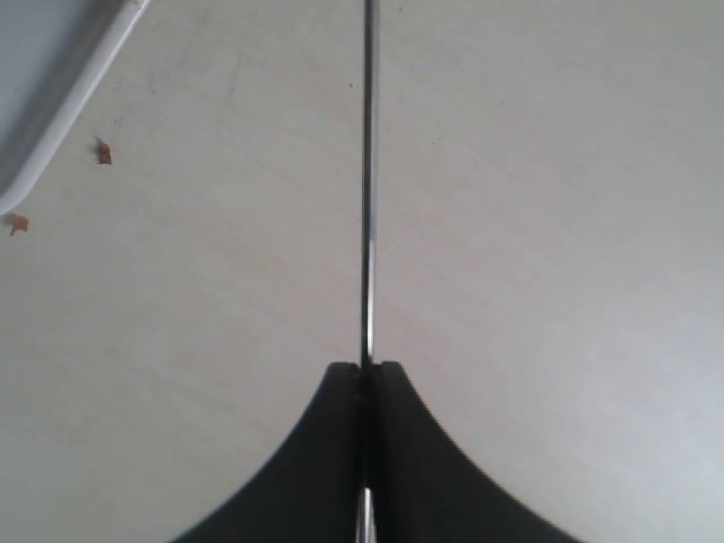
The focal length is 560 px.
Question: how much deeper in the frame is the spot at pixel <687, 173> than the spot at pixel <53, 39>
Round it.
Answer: 4cm

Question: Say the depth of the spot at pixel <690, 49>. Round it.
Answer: 24cm

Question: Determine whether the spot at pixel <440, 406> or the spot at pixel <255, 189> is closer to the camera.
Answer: the spot at pixel <255, 189>

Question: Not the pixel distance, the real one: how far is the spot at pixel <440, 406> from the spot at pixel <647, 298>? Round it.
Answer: 11cm

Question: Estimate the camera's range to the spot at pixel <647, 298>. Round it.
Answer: 27cm

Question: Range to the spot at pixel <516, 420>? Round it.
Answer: 28cm

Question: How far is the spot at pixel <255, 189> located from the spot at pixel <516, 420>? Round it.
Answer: 17cm

